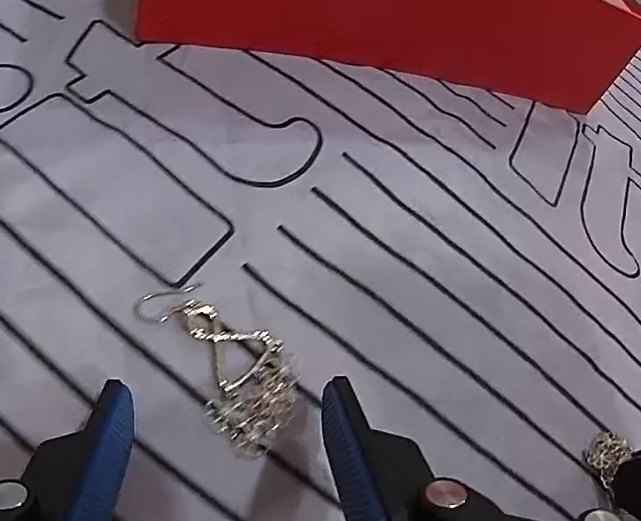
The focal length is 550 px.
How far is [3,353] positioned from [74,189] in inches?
2.03

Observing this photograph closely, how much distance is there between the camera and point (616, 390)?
178 millimetres

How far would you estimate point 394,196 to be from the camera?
181mm

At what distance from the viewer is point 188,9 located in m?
0.170

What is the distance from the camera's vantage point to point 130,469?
114 millimetres

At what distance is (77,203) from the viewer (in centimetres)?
14.0

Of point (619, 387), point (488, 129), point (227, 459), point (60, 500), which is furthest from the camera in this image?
point (488, 129)

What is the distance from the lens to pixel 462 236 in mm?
183

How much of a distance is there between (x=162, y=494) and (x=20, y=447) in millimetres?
35

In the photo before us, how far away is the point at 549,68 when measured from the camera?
8.83 inches

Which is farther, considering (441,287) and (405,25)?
(405,25)

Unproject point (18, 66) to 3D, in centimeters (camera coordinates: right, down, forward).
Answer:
(-9.9, -6.6, 15.4)

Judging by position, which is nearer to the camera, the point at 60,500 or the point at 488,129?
the point at 60,500

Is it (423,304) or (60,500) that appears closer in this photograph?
(60,500)

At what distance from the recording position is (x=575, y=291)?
0.193 metres

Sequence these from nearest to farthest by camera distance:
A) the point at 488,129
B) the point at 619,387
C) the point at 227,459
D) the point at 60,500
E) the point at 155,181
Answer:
1. the point at 60,500
2. the point at 227,459
3. the point at 155,181
4. the point at 619,387
5. the point at 488,129

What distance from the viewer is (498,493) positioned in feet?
0.471

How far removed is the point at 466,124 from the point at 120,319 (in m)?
0.153

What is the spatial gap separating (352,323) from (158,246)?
0.191 ft

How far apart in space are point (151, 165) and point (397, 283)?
82 mm

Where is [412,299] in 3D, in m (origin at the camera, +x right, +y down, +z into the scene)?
(0.028, 0.012, 0.164)

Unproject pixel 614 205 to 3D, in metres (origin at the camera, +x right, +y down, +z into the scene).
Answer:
(0.140, -0.025, 0.229)

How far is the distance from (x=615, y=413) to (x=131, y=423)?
16.4cm
